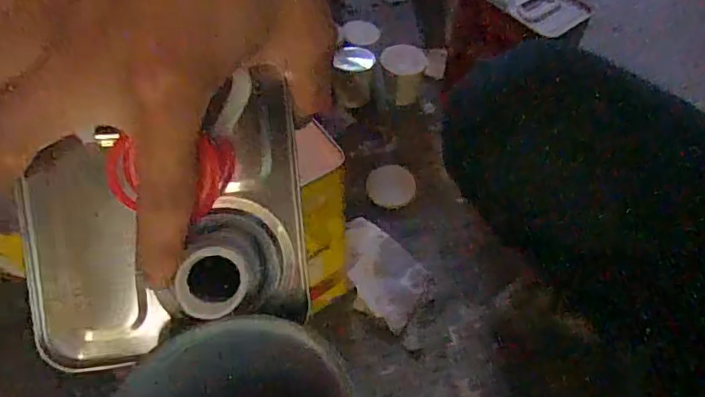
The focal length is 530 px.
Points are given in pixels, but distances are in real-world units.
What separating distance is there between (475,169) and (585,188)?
0.513 feet

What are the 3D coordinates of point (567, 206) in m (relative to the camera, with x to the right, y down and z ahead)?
(0.304, 0.012, 0.723)

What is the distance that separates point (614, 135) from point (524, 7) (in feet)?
0.713

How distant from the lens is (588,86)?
2.297ft

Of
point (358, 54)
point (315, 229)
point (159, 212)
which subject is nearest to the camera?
point (159, 212)

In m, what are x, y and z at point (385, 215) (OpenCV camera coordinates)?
(0.049, 0.025, 0.779)

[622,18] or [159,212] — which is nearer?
[159,212]

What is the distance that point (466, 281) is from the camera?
720mm

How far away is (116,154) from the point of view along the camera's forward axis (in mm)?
204

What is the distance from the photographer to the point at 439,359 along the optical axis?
25.98 inches

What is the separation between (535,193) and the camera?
0.747 metres

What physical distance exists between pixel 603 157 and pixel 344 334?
0.430 m

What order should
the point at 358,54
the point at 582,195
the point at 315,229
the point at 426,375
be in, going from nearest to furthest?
the point at 315,229, the point at 426,375, the point at 582,195, the point at 358,54

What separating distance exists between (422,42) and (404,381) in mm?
729

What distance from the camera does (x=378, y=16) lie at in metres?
1.029

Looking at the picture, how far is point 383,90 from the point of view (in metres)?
0.874

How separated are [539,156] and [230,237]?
0.617 m

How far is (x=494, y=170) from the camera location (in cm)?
75.7

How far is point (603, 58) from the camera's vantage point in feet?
2.236

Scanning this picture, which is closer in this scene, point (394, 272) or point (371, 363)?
point (371, 363)

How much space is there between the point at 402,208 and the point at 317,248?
253 mm

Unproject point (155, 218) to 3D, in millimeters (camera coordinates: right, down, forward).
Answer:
(-73, 7, 203)

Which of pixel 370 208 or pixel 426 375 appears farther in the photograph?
pixel 370 208
